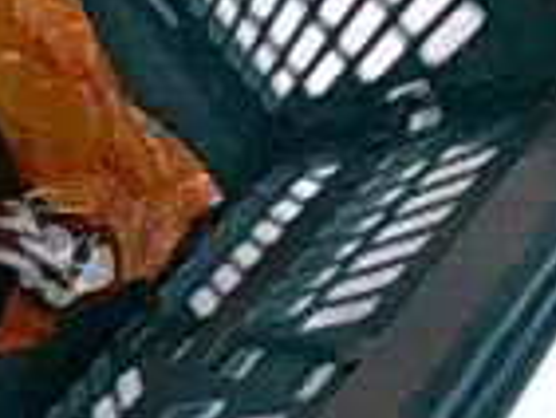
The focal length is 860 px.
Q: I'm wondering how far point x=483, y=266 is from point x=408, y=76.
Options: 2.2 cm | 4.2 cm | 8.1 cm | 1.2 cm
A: 8.1 cm
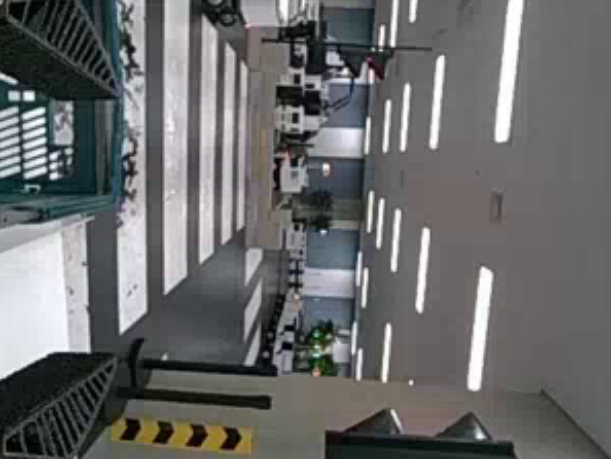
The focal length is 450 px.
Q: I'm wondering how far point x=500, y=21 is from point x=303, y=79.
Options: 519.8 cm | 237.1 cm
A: 519.8 cm
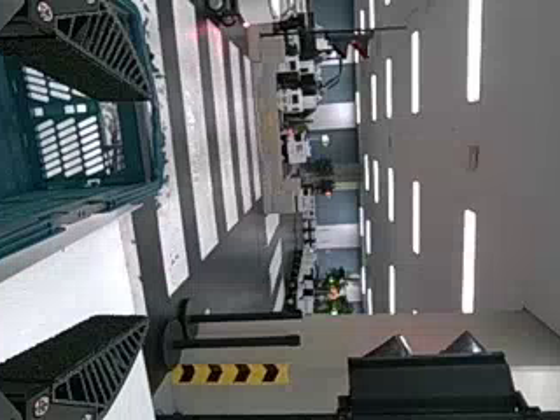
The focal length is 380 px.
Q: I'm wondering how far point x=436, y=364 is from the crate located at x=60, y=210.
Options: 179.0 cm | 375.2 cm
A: 179.0 cm
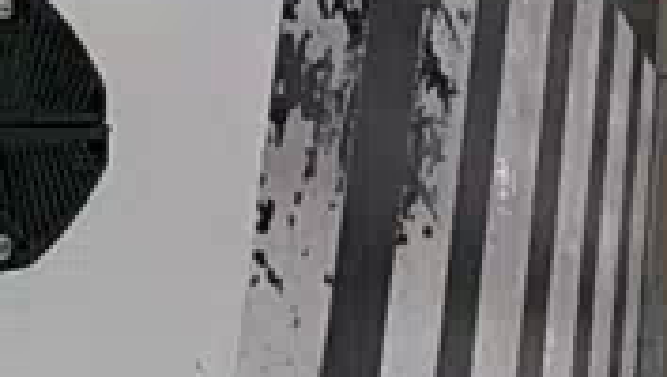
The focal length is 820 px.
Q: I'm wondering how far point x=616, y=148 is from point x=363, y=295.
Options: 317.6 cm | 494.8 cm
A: 317.6 cm
